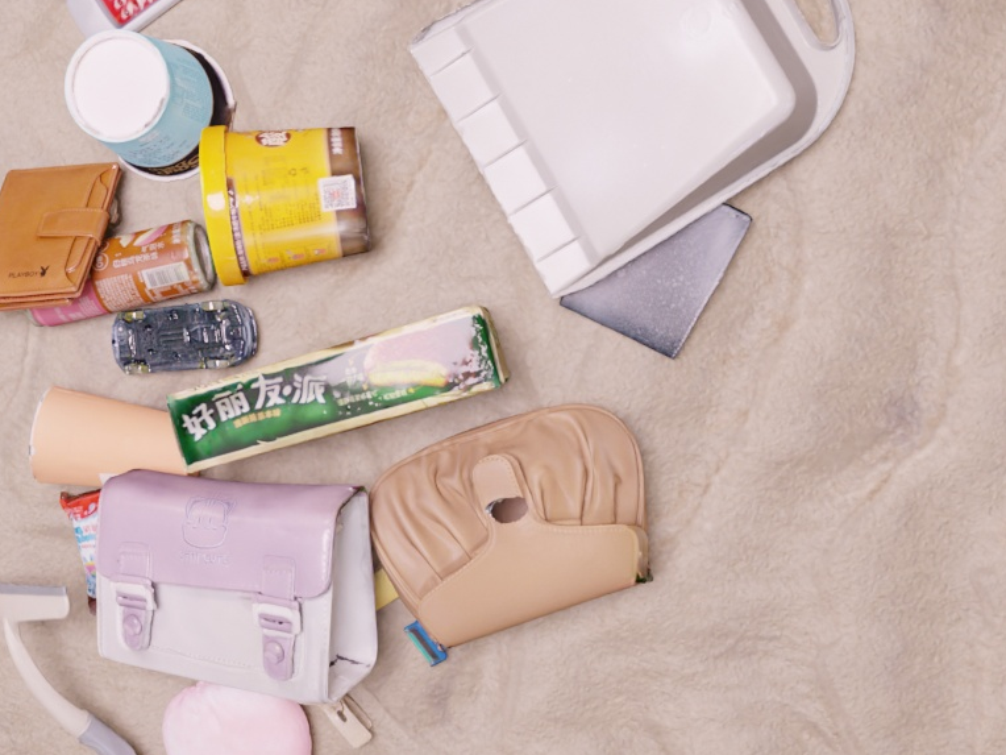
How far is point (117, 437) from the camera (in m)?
0.91
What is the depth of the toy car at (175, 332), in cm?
95.6
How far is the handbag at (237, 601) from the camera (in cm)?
86.8
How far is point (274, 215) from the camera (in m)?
0.84
